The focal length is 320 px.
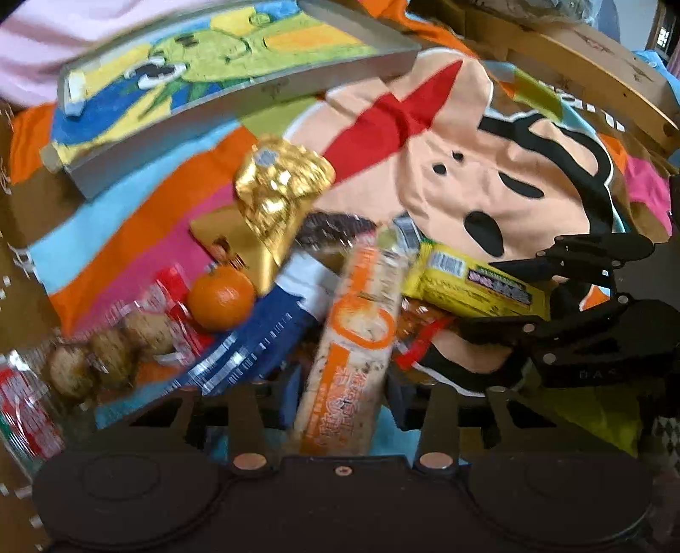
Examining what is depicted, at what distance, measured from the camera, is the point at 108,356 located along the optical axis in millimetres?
125

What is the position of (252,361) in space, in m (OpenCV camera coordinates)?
(-0.049, 0.036, 0.162)

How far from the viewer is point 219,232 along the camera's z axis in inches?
6.76

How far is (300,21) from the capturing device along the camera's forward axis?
308mm

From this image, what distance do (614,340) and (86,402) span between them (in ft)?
0.872

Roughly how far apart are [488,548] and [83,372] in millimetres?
173

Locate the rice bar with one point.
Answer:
[356, 340]

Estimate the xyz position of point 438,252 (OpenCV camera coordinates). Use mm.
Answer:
(66, -28, 213)

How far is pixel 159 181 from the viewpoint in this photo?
18.7cm

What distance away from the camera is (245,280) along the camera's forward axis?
0.532 feet

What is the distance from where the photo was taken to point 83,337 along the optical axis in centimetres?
12.8

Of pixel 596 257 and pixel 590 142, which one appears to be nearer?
pixel 596 257

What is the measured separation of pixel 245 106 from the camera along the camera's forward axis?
0.664 ft

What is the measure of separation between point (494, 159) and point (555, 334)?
0.198 meters

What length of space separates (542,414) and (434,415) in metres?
0.032

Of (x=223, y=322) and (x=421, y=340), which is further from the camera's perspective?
(x=421, y=340)

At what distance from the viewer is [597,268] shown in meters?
0.161

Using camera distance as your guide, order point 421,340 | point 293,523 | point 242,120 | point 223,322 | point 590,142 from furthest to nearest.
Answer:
point 590,142
point 242,120
point 421,340
point 223,322
point 293,523
